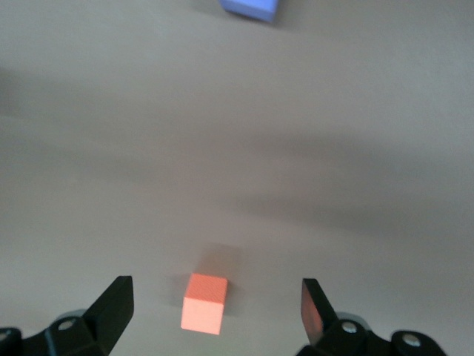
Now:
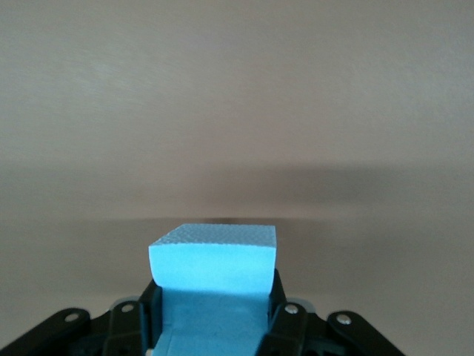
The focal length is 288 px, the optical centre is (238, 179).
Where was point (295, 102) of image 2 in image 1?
[253, 90]
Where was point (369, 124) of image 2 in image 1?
[293, 110]
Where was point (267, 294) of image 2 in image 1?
on the gripper
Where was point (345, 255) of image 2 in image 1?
[269, 182]
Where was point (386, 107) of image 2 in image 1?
[305, 102]
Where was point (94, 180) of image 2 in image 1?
[134, 115]
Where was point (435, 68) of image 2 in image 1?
[337, 85]
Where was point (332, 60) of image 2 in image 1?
[278, 69]
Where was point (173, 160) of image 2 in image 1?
[180, 111]
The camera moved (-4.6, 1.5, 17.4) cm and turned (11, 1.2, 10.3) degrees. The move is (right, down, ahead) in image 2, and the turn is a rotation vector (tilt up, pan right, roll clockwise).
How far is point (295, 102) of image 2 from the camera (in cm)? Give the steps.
Same point in image 1: (253, 90)
Lens distortion: small
Without the rotation = (253, 90) rotated by (-11, -1.2, -10.3) degrees = (236, 147)
Shift in x = 236 − 295 = -59 px
Pixels from centre = 236 − 238 = -2 px
Depth = (focal length × move right − pixels from centre × move ahead) / shift = (288 × (-4.6) − (-2) × 17.4) / (-59) = (-1324.8 − (-34.8)) / (-59) = -1290 / (-59) = 21.9 cm
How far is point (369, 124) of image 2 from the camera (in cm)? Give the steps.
Same point in image 1: (293, 110)
Lens distortion: small
Without the rotation = (293, 110) rotated by (-11, -1.2, -10.3) degrees = (277, 159)
Shift in x = 277 − 369 = -92 px
Pixels from centre = 277 − 238 = 39 px
Depth = (focal length × move right − pixels from centre × move ahead) / shift = (288 × (-4.6) − 39 × 17.4) / (-92) = (-1324.8 − 678.6) / (-92) = -2003.4 / (-92) = 21.8 cm
